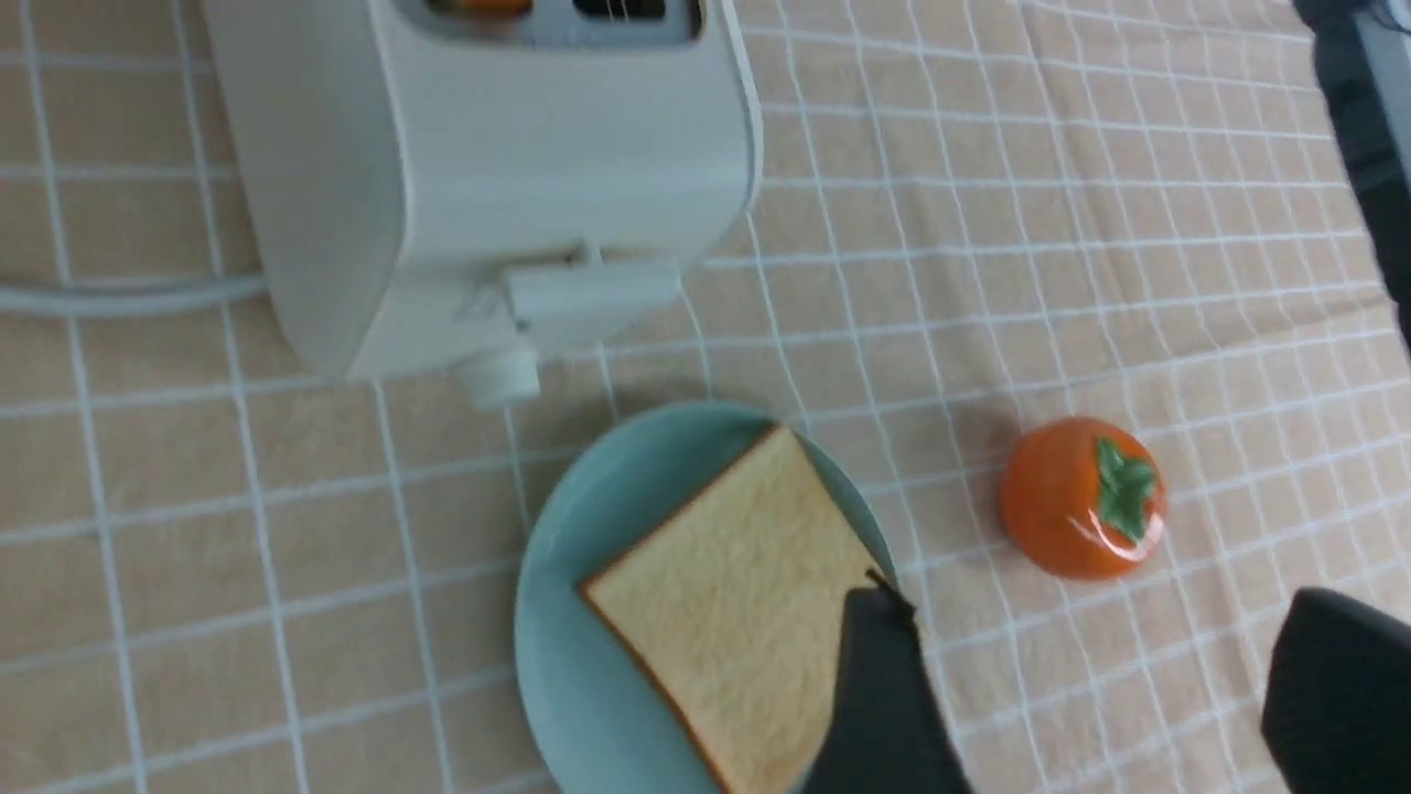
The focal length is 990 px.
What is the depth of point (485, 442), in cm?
39.8
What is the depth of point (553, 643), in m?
0.383
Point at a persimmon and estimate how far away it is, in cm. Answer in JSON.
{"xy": [1080, 483], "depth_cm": 46.9}
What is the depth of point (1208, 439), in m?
0.619
